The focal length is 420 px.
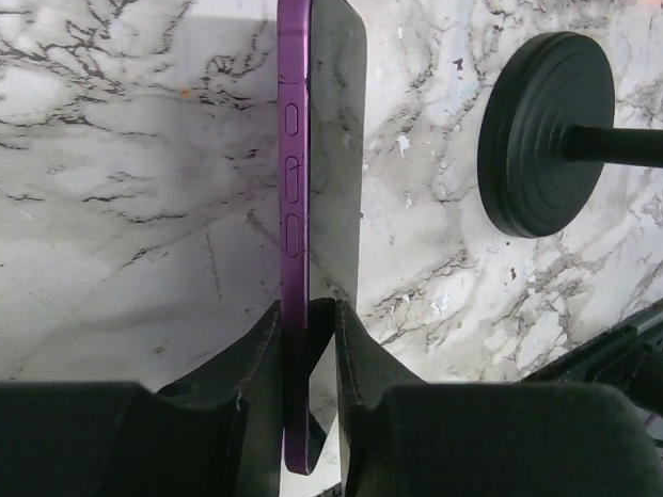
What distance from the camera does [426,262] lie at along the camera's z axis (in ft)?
0.704

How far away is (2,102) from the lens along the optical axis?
0.106 m

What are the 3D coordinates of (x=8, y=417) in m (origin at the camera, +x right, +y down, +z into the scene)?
(-0.025, 0.013, 0.032)

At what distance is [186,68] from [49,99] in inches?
1.50

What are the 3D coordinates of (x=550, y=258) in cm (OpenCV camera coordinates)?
(15.2, 0.7, 28.9)

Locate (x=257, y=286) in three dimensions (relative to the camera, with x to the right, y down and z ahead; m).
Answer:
(-0.028, 0.015, 0.161)

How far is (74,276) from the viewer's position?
12.4 centimetres

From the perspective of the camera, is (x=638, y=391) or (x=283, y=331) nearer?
(x=283, y=331)

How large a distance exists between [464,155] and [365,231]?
7.0 centimetres

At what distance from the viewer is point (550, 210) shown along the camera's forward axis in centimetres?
23.8

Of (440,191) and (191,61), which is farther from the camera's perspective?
(440,191)

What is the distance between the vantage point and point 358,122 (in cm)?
16.1

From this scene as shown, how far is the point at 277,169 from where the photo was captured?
0.153 m

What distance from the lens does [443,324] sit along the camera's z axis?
9.35 inches

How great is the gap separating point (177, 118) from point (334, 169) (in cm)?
5.7

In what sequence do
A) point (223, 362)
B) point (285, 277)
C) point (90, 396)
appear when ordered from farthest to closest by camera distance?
point (285, 277) → point (223, 362) → point (90, 396)

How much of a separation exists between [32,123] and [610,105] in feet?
0.929

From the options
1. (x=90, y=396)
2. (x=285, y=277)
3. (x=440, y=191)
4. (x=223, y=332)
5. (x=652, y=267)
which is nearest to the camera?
(x=90, y=396)

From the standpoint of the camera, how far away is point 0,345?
118 millimetres

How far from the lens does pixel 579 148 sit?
222 millimetres

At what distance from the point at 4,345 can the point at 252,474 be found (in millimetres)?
91

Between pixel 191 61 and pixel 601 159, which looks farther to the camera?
pixel 601 159

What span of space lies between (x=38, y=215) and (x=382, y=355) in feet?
0.332
